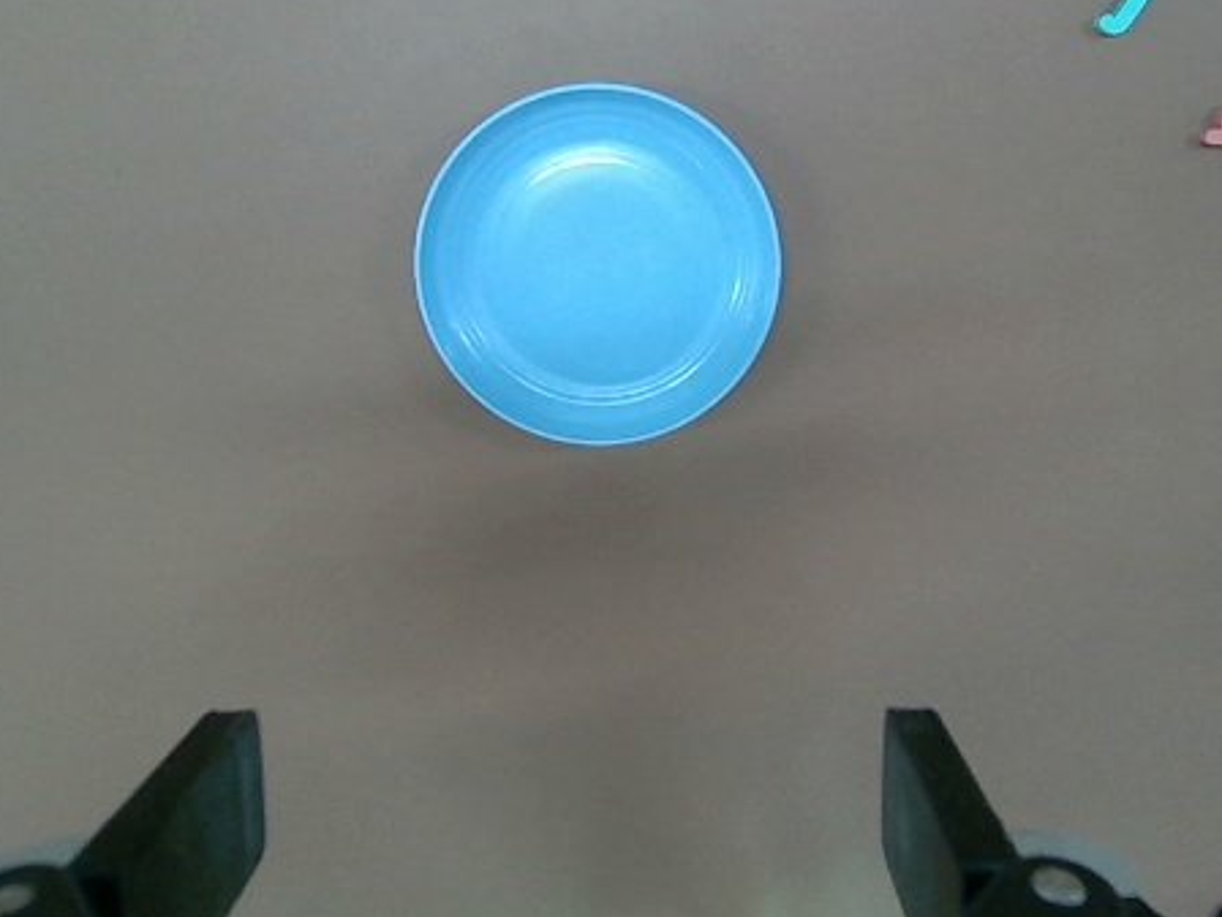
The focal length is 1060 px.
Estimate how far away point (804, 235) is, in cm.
59.7
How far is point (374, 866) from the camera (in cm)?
66.8
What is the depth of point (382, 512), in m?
0.620
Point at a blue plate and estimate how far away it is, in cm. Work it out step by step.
Location: (600, 259)
Edges: (415, 265), (782, 265)
Size in pixels = 782 - 415 = 367 px
Actual size ≈ 19.9 cm
Depth = focal length × actual size / size in pixels = 1060 × 19.9 / 367 = 57.5 cm
